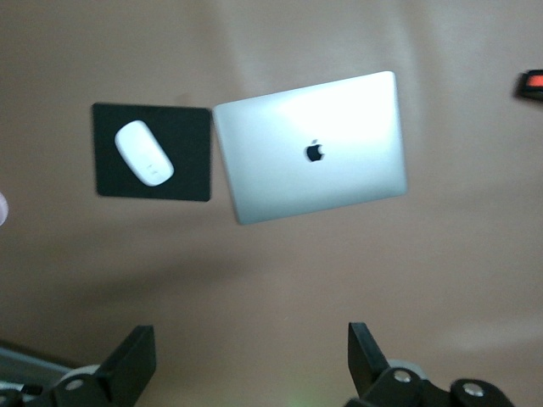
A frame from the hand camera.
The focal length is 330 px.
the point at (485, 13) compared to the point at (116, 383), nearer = point at (116, 383)
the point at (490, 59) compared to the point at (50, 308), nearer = point at (490, 59)
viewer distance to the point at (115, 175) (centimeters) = 57.5
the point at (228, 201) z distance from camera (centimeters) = 58.6
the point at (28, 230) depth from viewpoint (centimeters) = 59.6
